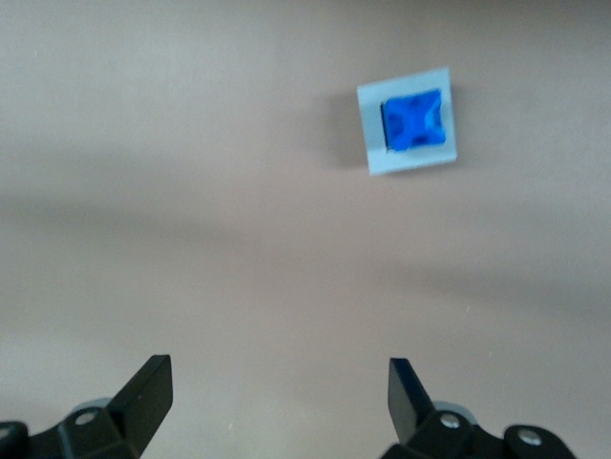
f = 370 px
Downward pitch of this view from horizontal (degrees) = 74
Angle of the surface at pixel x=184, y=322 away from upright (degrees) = 90
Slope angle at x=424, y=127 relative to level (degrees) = 4
